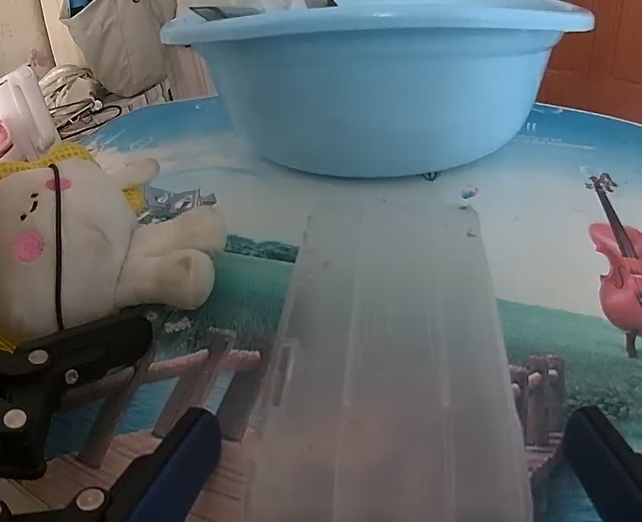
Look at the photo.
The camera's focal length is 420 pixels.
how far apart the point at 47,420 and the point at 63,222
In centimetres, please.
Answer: 6.8
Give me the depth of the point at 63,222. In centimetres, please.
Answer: 12.8
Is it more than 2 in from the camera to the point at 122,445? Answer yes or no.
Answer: Yes
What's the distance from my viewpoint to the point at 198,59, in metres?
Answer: 0.963
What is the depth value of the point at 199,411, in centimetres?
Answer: 10.1
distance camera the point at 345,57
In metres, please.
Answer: 0.145
